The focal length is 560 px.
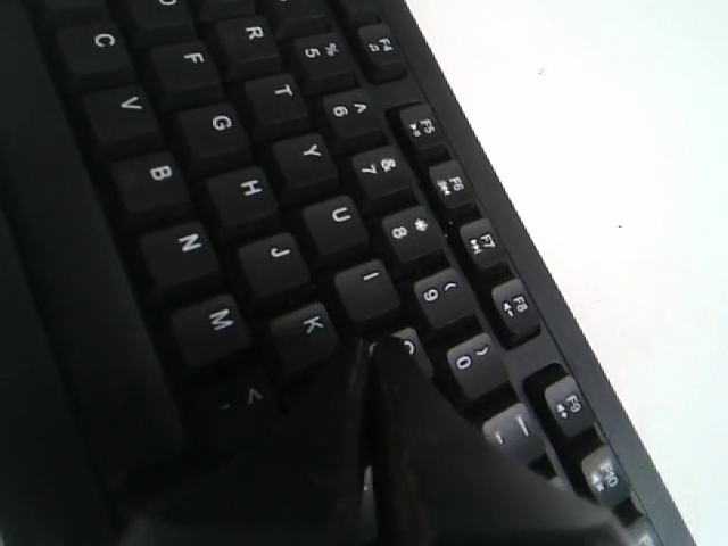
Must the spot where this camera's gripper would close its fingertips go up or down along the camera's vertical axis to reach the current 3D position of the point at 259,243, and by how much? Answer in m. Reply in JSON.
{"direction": "up", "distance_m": 0.035}

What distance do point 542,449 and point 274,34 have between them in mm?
134

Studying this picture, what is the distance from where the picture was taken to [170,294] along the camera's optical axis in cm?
12.6

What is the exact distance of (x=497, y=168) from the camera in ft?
0.66

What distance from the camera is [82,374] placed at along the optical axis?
0.379ft

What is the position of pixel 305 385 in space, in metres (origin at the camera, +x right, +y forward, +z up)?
(-0.013, 0.130, -0.031)

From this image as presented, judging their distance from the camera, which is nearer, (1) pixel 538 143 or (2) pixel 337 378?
(2) pixel 337 378

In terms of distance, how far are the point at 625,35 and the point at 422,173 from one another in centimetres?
15.8

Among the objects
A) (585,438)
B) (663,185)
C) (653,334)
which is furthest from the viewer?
(663,185)

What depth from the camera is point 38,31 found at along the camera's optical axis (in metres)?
0.14

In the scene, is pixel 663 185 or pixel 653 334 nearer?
pixel 653 334

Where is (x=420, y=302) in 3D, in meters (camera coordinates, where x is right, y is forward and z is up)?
(0.015, 0.144, -0.013)

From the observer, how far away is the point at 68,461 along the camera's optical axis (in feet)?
0.36

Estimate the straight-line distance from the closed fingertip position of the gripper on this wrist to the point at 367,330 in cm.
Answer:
2.4

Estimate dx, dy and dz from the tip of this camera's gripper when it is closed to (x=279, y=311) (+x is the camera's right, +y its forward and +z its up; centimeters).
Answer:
(-2.1, 1.3, 1.9)

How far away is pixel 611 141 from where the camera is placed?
22.7cm

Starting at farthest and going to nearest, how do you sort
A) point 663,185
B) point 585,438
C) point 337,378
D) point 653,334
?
point 663,185
point 653,334
point 585,438
point 337,378

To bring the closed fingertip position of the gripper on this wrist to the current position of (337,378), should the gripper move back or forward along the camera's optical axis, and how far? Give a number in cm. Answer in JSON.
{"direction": "back", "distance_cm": 2.5}

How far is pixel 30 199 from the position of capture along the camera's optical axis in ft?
0.41

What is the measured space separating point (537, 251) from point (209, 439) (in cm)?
10.3

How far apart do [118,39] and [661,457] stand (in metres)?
0.20

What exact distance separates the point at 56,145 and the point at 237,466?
96 millimetres

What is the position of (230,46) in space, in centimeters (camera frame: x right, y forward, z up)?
(-3.6, 15.1, 5.5)

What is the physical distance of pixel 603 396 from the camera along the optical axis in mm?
157

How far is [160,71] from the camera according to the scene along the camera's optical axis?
0.14 m

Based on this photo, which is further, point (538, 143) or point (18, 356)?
point (538, 143)

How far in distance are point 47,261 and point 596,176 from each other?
18.7cm
